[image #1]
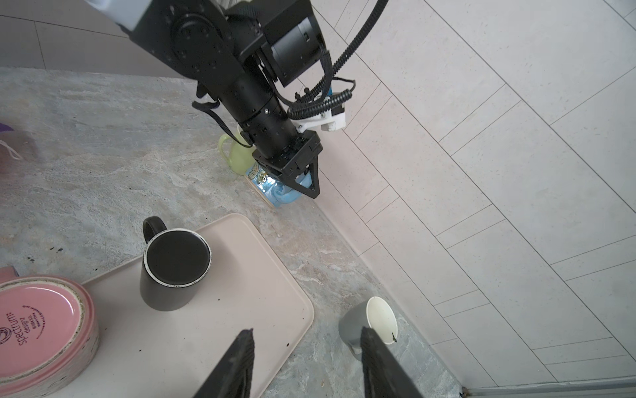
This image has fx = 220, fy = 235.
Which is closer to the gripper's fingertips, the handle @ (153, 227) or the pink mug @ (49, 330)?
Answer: the pink mug
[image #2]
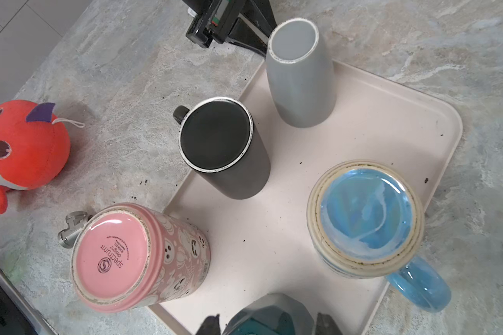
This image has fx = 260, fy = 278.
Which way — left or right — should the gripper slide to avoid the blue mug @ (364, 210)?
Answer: left
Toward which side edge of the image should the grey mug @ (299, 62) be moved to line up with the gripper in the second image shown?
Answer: left
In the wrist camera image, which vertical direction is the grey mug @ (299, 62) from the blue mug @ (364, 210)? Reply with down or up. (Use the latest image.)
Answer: up
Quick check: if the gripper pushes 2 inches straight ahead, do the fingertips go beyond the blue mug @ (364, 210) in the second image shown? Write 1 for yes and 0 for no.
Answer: 0
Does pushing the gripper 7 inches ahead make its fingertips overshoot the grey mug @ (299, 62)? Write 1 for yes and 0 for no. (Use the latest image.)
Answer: 0
